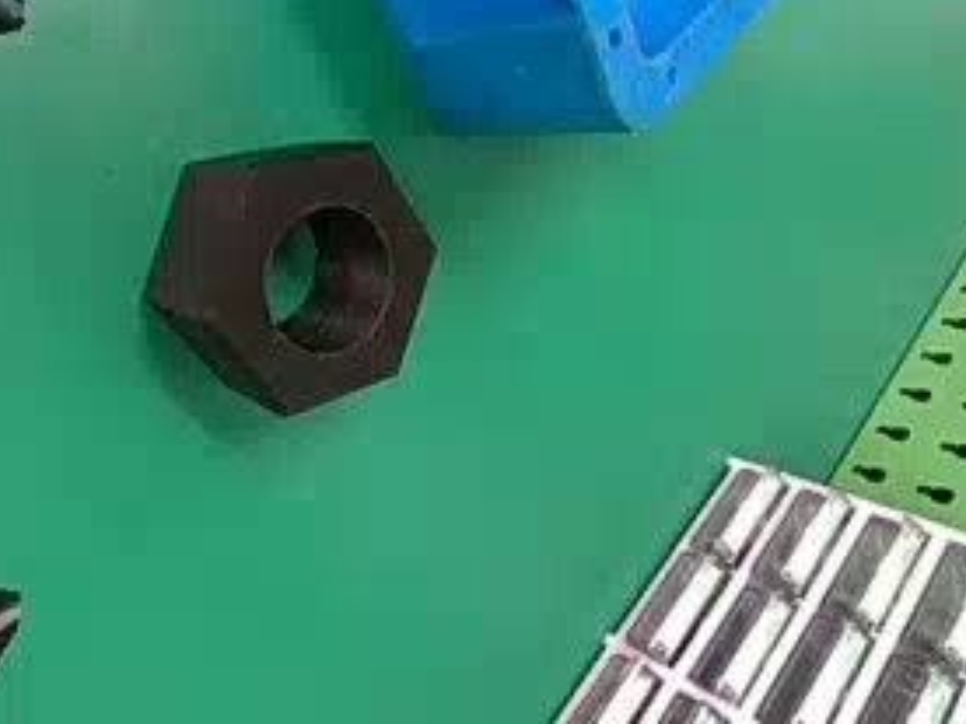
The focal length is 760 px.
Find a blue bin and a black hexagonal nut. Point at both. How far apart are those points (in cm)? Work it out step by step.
Blue bin: pixel (568, 15), depth ≈ 24.0 cm
Black hexagonal nut: pixel (320, 355), depth ≈ 26.1 cm
Gap in the image plane ≈ 13.6 cm
Depth gap = 26.1 - 24.0 = 2.1 cm
Distance = √(gap in the image plane² + depth gap²) = √(13.6² + 2.1²) = 13.8 cm
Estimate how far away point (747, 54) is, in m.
0.473
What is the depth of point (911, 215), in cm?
67.5
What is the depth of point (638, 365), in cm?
46.2
